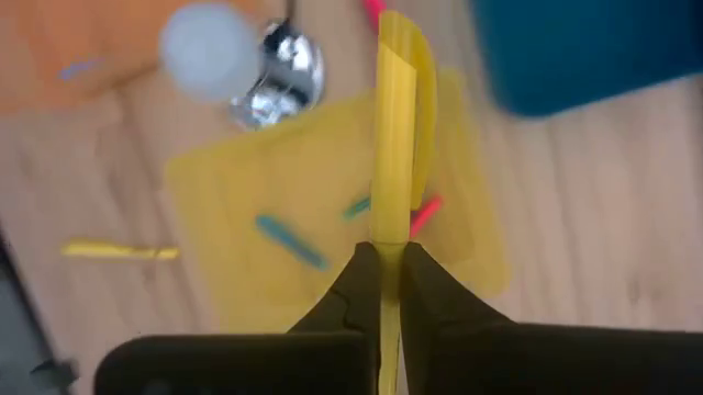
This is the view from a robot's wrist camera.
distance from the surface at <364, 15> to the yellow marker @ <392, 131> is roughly 273 mm
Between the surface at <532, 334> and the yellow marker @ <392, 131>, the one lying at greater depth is the yellow marker @ <392, 131>.
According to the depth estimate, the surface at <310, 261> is 369 mm from the camera.
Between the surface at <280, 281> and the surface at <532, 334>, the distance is 360 mm.
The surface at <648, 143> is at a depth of 317 mm.
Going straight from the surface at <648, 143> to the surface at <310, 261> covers 334 mm.
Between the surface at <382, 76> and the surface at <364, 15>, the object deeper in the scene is the surface at <364, 15>.
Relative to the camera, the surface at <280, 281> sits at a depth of 378 mm.
